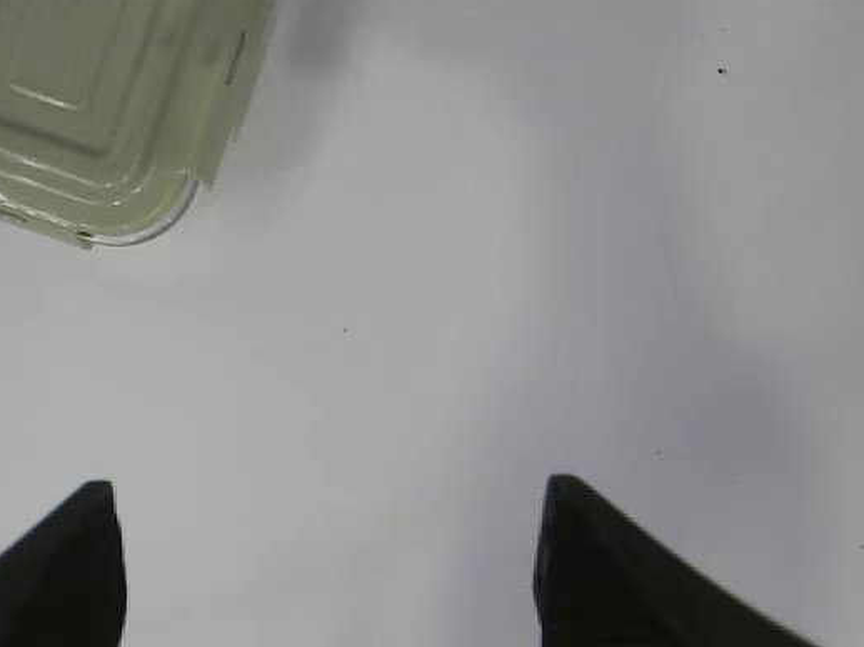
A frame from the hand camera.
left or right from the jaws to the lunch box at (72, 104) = Left.
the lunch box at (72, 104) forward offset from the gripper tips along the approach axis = 174 millimetres.
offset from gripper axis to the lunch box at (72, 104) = Left by 77 millimetres; up by 40 millimetres.
